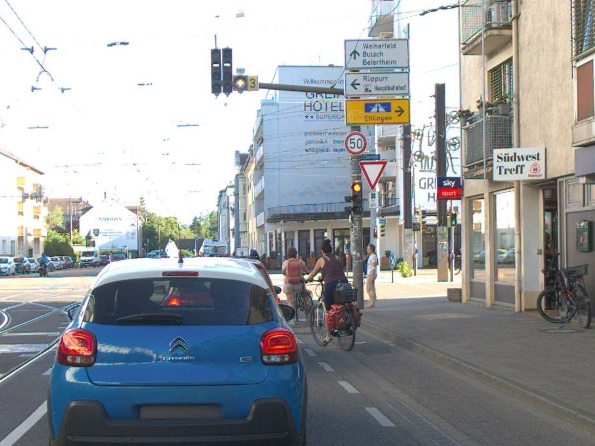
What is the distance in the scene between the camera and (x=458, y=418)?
8.53 meters

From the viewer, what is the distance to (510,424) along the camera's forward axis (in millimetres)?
8002

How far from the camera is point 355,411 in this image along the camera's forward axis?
29.3ft

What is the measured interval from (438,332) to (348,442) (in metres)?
8.48

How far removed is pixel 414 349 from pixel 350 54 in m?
10.9

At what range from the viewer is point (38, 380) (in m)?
11.0

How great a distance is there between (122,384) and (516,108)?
15.2m

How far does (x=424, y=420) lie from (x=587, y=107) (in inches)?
305

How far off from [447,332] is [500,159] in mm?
4165

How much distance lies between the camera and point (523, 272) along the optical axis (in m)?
19.1

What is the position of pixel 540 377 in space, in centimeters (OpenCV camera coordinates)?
(271, 165, 1005)

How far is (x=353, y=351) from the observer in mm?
14628

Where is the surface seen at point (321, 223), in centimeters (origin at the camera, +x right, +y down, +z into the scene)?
(193, 4, 7164)

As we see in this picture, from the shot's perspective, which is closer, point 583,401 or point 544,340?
point 583,401

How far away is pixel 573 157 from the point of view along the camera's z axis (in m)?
16.6

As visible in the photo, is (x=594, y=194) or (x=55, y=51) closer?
(x=594, y=194)

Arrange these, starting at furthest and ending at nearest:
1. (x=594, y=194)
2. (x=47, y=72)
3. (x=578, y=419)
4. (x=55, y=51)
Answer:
(x=47, y=72) > (x=55, y=51) > (x=594, y=194) > (x=578, y=419)

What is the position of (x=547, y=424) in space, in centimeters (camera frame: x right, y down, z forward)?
(222, 171, 800)

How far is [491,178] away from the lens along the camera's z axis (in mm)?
21105

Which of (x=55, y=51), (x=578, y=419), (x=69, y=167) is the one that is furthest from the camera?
(x=69, y=167)

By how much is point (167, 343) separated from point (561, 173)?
12.9 metres

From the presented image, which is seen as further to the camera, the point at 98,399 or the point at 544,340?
the point at 544,340

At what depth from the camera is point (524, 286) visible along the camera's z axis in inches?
751
